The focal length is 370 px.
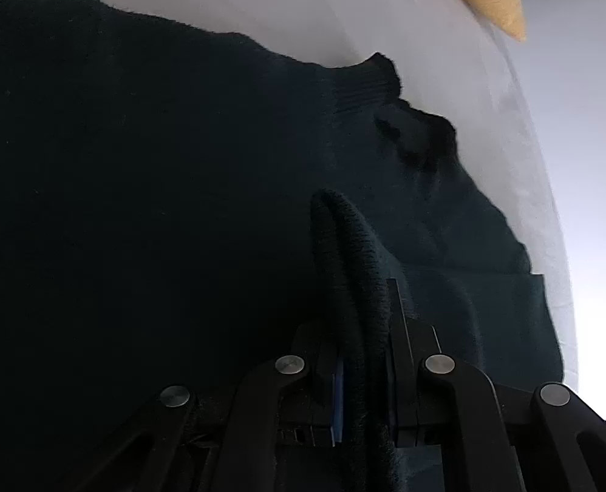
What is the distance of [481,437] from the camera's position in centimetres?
5.4

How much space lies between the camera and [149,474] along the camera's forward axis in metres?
0.052

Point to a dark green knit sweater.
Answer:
(101,192)

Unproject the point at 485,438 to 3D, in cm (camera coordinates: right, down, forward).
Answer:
(3.0, 3.5, 5.3)

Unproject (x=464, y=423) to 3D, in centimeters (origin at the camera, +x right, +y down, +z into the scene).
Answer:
(2.8, 3.4, 5.9)

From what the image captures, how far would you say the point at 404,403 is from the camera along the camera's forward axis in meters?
0.072

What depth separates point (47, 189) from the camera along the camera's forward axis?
120mm

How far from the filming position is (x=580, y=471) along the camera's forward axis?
0.042 m

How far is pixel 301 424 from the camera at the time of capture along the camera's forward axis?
0.072 m

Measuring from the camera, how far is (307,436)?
7.3 cm

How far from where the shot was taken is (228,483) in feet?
0.161
